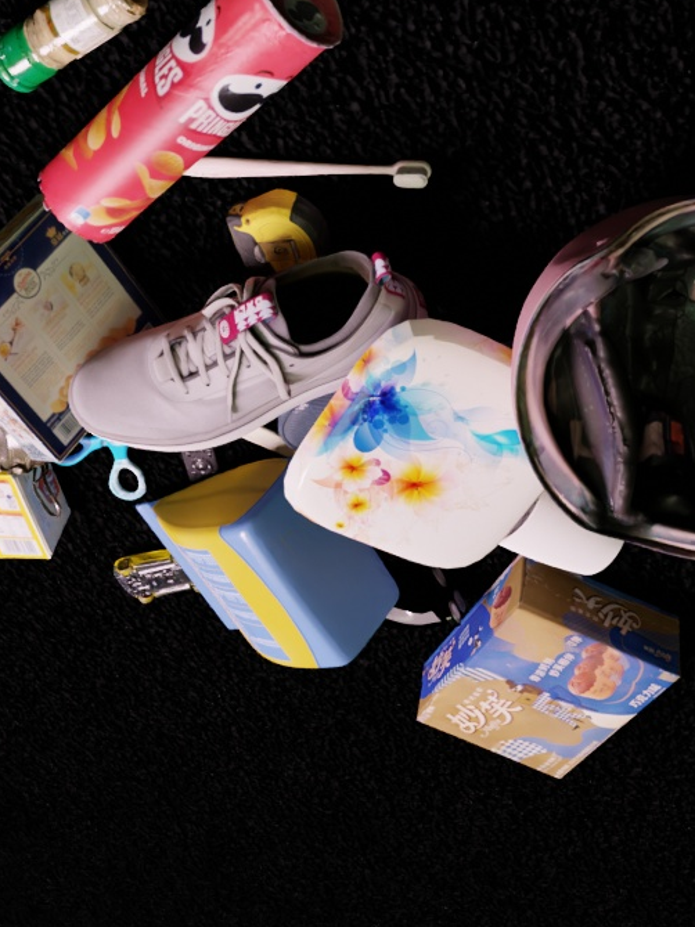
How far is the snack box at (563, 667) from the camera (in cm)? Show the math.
Edges: (459, 622), (653, 700)
Actual size parallel to the image plane ≈ 18.8 cm
Size in pixels = √((653 - 459)² + (700 - 622)²) = 209 px
Focal length ≈ 1270 px
Depth = focal length × actual size / size in pixels = 1270 × 18.8 / 209 = 114.2 cm
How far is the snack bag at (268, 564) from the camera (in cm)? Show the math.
Edges: (188, 486), (360, 652)
Actual size parallel to the image plane ≈ 20.3 cm
Size in pixels = √((360 - 188)² + (652 - 486)²) = 239 px
Depth = focal length × actual size / size in pixels = 1270 × 20.3 / 239 = 107.9 cm
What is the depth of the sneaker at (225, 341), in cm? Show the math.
Edges: (92, 434), (400, 273)
Actual size parallel to the image plane ≈ 23.9 cm
Size in pixels = √((400 - 92)² + (434 - 273)²) = 348 px
Depth = focal length × actual size / size in pixels = 1270 × 23.9 / 348 = 87.2 cm
